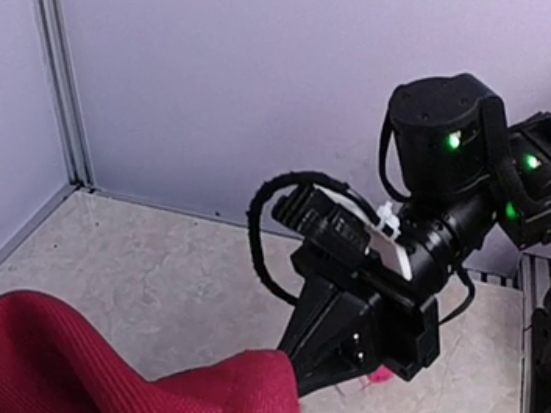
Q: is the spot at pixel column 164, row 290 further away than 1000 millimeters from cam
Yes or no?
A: no
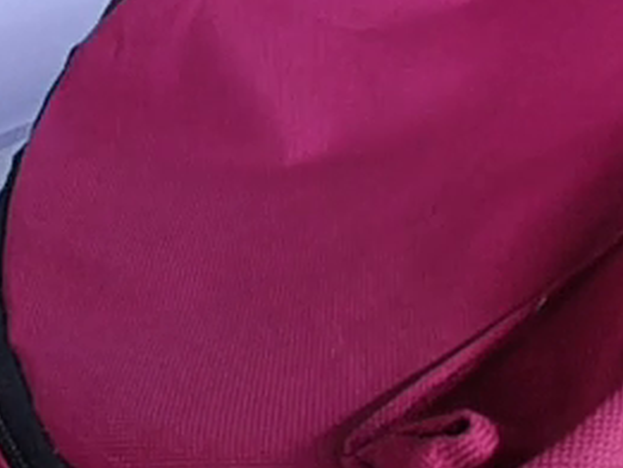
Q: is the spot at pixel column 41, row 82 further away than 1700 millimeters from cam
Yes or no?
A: no
